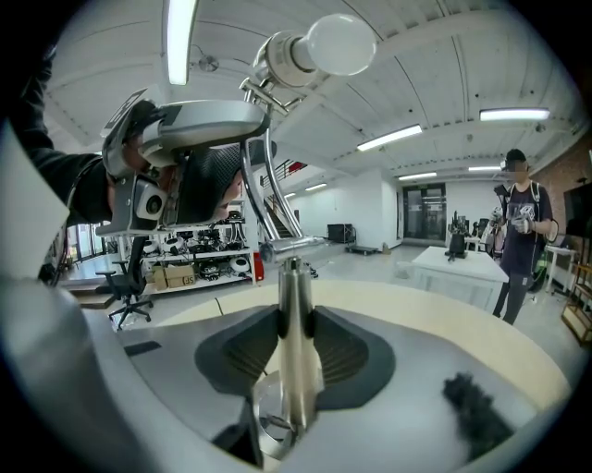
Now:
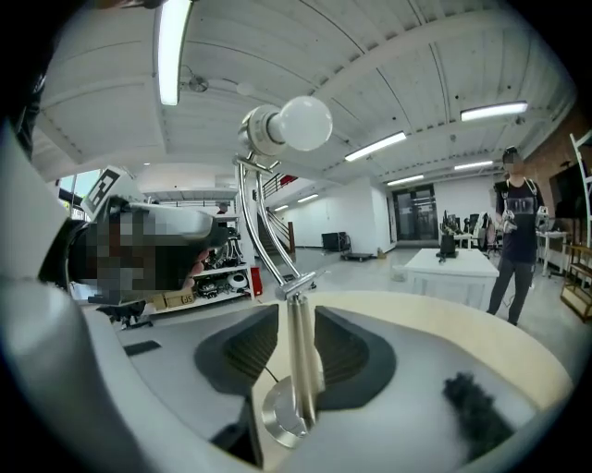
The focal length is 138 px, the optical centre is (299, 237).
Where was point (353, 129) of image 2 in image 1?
[367, 118]
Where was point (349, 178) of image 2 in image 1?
[359, 170]
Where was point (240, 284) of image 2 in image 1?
[243, 268]
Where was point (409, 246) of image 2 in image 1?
[415, 244]
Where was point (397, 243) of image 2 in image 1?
[403, 240]
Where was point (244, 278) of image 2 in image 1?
[247, 262]
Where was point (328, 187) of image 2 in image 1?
[338, 178]
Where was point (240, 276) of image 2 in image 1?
[243, 260]
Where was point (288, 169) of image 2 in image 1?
[298, 156]
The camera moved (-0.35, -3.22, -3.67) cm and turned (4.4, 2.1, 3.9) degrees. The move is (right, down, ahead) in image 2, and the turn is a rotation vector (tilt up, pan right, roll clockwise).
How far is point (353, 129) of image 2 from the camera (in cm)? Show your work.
In image 1: (367, 118)
Lens distortion: too large to triangulate
Estimated depth: about 215.3 cm
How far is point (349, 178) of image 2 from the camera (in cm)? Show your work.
In image 1: (359, 170)
Lens distortion: too large to triangulate
Estimated depth: about 460.8 cm
